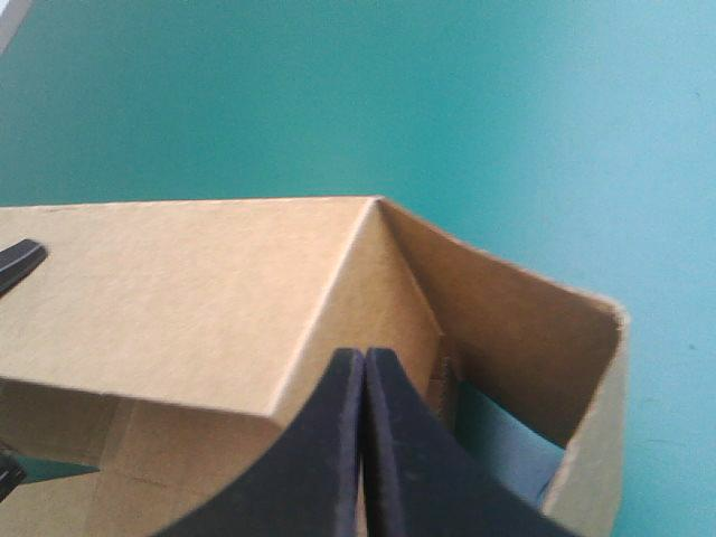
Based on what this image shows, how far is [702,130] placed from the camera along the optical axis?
359 millimetres

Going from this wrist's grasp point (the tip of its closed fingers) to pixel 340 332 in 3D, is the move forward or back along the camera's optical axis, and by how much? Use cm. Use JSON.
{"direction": "forward", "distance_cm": 8.2}

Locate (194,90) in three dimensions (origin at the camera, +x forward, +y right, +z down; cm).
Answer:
(58.5, -17.1, -16.0)

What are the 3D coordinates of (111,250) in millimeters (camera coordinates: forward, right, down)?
(260, -115, 4)

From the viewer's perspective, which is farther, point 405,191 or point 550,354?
point 405,191

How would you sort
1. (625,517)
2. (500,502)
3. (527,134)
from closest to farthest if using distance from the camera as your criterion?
(500,502), (625,517), (527,134)

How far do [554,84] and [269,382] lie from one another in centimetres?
34.0

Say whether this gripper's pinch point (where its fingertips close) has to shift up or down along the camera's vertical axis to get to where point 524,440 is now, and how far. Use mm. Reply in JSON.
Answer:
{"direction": "down", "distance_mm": 85}

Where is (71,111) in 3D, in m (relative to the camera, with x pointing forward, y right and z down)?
(0.660, -0.338, -0.155)

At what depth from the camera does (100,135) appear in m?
0.62

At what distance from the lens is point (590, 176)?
0.38 m

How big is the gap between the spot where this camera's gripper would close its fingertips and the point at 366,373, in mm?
19

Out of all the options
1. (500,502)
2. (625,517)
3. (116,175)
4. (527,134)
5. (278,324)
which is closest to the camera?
(500,502)

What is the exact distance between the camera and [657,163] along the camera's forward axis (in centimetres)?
36.2

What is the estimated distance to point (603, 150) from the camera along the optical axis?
38.0cm

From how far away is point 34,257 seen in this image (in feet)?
0.89

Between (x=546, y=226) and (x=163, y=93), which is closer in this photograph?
(x=546, y=226)

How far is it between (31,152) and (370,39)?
43.1 centimetres

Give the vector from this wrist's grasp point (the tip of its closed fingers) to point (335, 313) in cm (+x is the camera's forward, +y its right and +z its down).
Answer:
(7.7, -0.9, -0.6)

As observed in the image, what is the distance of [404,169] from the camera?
0.44 meters

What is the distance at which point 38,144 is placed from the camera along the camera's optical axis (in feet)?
2.16

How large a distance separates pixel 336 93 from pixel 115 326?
13.35 inches

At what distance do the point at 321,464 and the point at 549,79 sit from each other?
40.4cm

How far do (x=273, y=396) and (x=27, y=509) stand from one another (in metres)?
0.34

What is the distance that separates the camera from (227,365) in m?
0.18

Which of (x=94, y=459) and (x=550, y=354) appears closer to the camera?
(x=550, y=354)

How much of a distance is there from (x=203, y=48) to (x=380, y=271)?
470 millimetres
